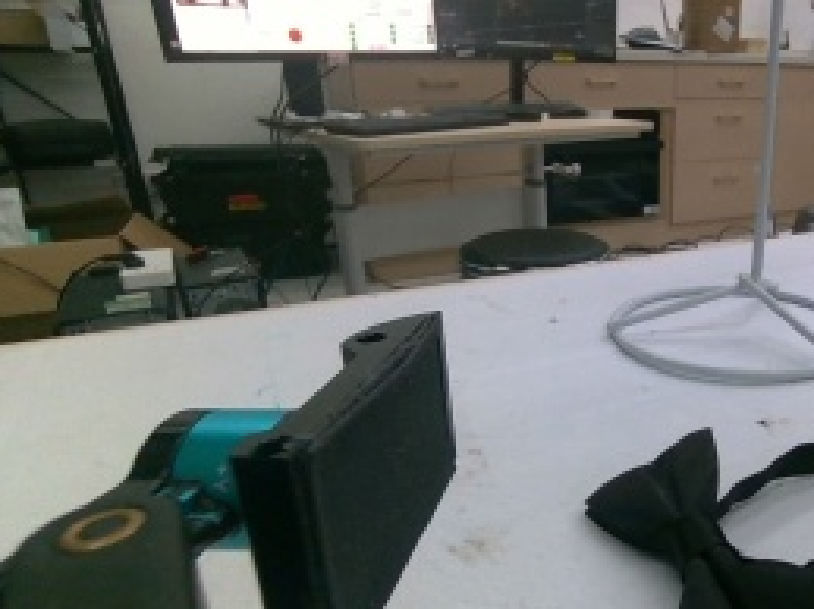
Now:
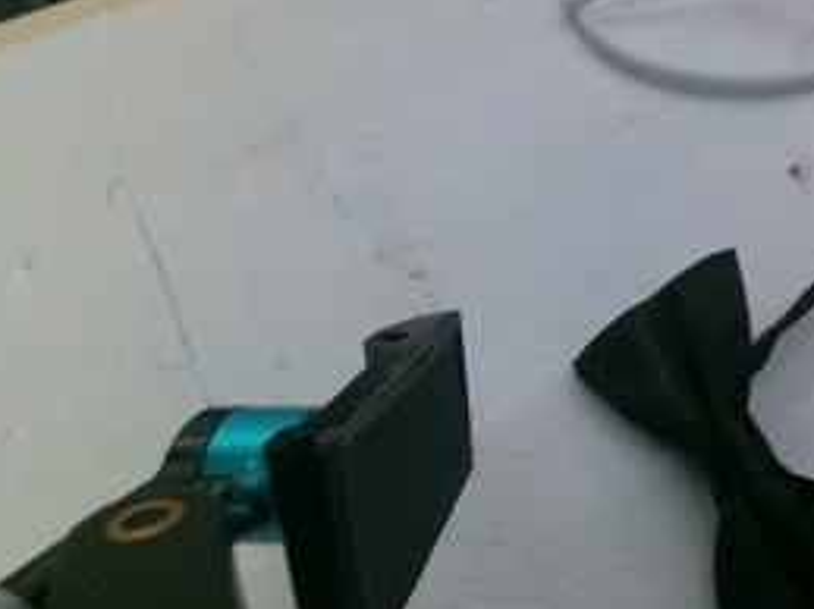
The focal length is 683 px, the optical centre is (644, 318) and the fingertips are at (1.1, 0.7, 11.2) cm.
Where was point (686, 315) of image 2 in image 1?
[673, 464]
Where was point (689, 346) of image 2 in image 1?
[672, 482]
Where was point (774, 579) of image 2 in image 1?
out of view
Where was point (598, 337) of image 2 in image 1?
[605, 484]
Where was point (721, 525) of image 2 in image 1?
[684, 595]
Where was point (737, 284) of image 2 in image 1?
[710, 452]
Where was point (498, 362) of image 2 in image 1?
[526, 502]
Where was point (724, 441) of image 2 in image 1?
[691, 527]
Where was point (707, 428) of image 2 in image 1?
[679, 521]
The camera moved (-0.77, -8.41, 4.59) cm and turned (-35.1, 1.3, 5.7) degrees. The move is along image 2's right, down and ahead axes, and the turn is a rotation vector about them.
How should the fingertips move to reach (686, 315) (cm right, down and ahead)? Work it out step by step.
Same point in image 1: (673, 464)
Lens distortion: small
Without the rotation = (673, 464) rotated by (35.1, -1.3, -5.7) degrees = (651, 25)
Parallax in y = 25 - 315 = -290 px
Pixels from centre = 25 - 318 = -293 px
Depth = (focal length * move down - pixels from centre * move ahead) / parallax = (683 * (-8.41) - (-293) * 4.59) / (-290) = (-5744.03 - (-1344.87)) / (-290) = -4399.16 / (-290) = 15.2 cm
Right of the camera = (x - centre x) * depth / focal length = (686 - 644) * 15.2 / 683 = 0.9 cm
Down from the camera = (y - centre y) * depth / focal length = (315 - 318) * 15.2 / 683 = -0.1 cm
From the fingertips = (right, down, depth) - fingertips = (0.9, -0.1, 15.2) - (1.1, 0.7, 11.2) = (-0.2, -0.8, 4.0) cm
Would closing now pinch that exact spot? no
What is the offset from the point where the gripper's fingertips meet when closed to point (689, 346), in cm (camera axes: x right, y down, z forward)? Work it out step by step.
Same point in image 1: (672, 482)
Lens distortion: small
Without the rotation = (672, 482) rotated by (35.1, -1.3, -5.7) degrees = (652, 45)
Parallax in y = 45 - 346 = -301 px
Pixels from centre = 45 - 318 = -273 px
Depth = (focal length * move down - pixels from centre * move ahead) / parallax = (683 * (-8.41) - (-273) * 4.59) / (-301) = (-5744.03 - (-1253.07)) / (-301) = -4490.96 / (-301) = 14.9 cm
Right of the camera = (x - centre x) * depth / focal length = (689 - 644) * 14.9 / 683 = 1.0 cm
Down from the camera = (y - centre y) * depth / focal length = (346 - 318) * 14.9 / 683 = 0.6 cm
From the fingertips = (right, down, depth) - fingertips = (1.0, 0.6, 14.9) - (1.1, 0.7, 11.2) = (-0.1, -0.1, 3.7) cm
Would closing now pinch that exact spot? no
